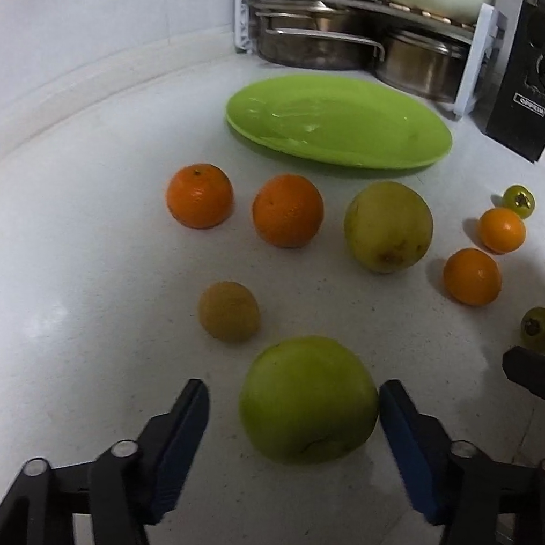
In standard image coordinates, where y grows downward, which of the yellow-green fruit @ (x=388, y=220) or the black knife block @ (x=531, y=123) has the smaller y value?
The black knife block.
If the black knife block @ (x=531, y=123) tows the yellow-green fruit @ (x=388, y=220) behind it, which way is the pair heading in the image, left or right?
Right.
